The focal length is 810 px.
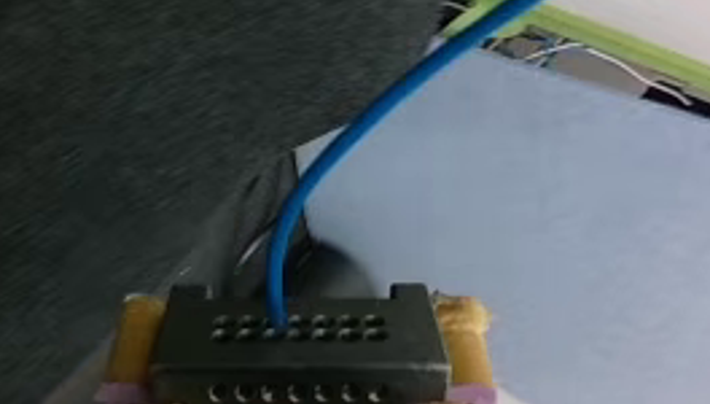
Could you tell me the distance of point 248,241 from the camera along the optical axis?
0.944 metres

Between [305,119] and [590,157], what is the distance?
30.1cm

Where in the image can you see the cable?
(278, 270)

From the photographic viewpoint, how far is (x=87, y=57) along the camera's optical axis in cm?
41.5

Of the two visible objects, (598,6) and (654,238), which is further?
(654,238)

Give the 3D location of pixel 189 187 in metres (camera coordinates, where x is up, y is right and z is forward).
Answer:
(0.009, -0.099, 0.481)

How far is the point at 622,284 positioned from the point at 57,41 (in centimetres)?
57.4

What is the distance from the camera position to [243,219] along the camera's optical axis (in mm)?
916

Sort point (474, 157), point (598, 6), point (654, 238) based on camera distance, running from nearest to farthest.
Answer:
1. point (598, 6)
2. point (654, 238)
3. point (474, 157)

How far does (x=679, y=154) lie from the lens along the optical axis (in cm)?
65.1

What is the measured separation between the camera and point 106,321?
0.459 meters

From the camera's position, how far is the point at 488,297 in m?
0.921

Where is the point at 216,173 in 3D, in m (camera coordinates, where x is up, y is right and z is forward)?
(0.017, -0.085, 0.490)

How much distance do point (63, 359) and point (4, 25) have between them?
18.7cm

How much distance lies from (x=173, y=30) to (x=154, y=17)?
0.043 feet

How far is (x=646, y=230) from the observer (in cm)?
72.2

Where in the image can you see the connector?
(299, 364)

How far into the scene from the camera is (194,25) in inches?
17.49

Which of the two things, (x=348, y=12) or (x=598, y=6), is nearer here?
(x=348, y=12)
